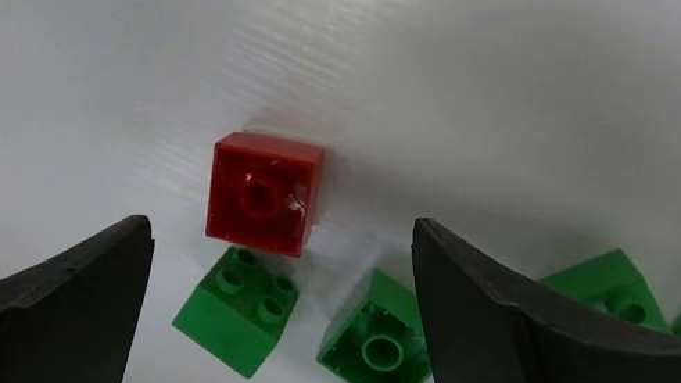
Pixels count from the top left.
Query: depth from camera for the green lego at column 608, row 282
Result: around 156 mm
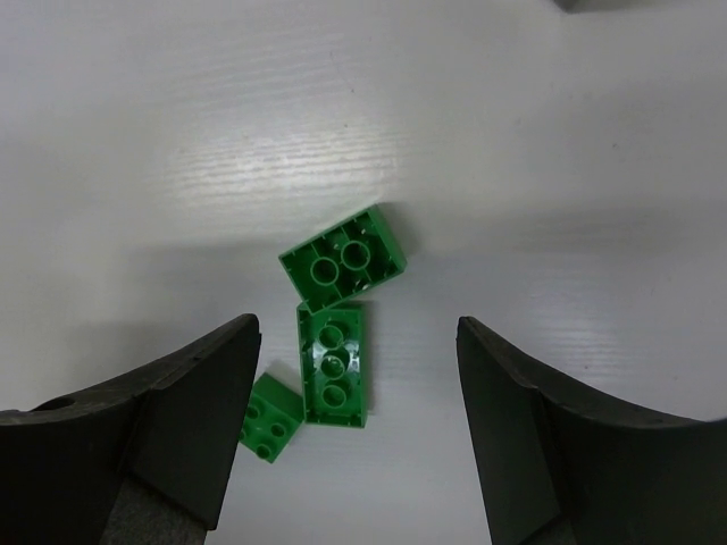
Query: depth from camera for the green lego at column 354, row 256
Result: around 198 mm
